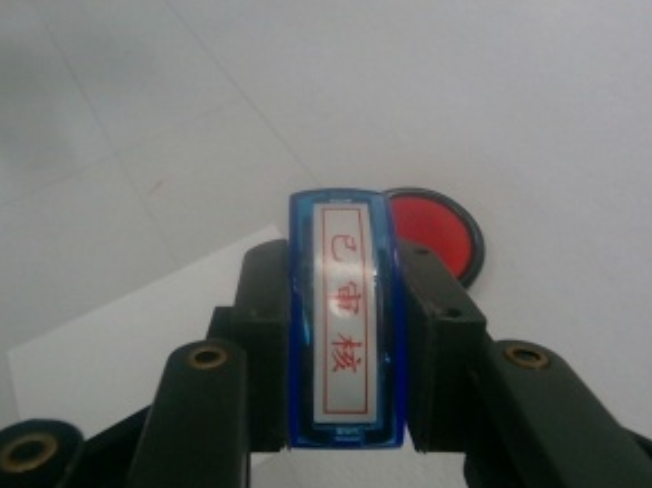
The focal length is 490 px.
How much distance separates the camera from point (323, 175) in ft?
0.94

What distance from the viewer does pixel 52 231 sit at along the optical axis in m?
0.27

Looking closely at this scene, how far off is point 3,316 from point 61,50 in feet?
0.73

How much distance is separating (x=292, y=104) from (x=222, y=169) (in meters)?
0.07

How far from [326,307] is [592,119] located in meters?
0.29

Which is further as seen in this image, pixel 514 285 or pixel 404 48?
pixel 404 48

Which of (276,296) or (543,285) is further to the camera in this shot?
(543,285)

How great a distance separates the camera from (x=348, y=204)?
0.10 m

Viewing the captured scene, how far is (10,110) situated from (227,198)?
0.18m

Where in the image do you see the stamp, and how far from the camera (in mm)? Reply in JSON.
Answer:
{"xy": [346, 321], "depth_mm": 87}

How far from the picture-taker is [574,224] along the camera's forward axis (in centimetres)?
26.5

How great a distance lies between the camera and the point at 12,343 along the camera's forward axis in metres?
0.23

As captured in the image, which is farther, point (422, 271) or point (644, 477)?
point (422, 271)

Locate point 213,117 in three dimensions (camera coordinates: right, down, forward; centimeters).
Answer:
(-7.3, -8.2, 31.4)

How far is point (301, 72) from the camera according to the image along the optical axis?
336 mm

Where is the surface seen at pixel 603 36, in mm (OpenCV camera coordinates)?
(192, -144, 352)

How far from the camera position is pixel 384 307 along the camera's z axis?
0.09m

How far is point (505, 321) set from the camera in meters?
0.23
